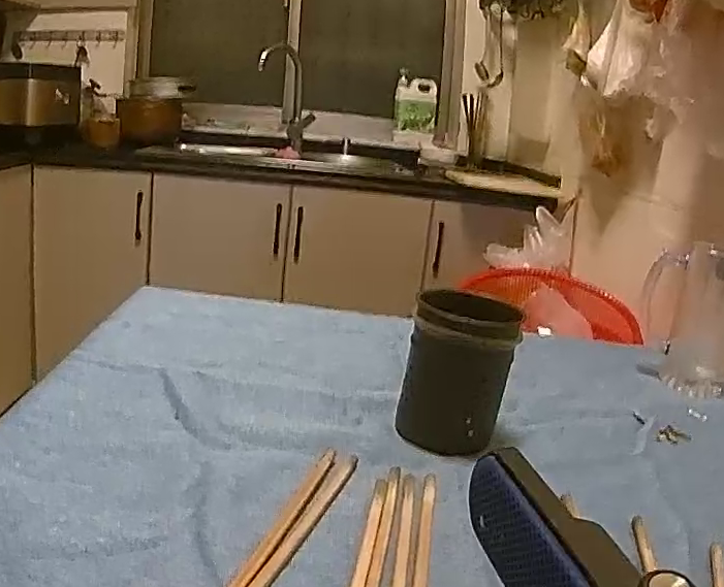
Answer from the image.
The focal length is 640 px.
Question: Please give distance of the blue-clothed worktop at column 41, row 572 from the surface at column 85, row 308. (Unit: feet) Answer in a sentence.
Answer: A string stretched from the blue-clothed worktop at column 41, row 572 to the surface at column 85, row 308 would measure 5.2 ft.

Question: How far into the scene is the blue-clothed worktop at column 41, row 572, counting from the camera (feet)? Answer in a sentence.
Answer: From the lens, the blue-clothed worktop at column 41, row 572 is about 0.8 ft away.

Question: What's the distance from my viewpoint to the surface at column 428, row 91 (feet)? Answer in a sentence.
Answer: The scene depth at the surface at column 428, row 91 is 7.0 ft.

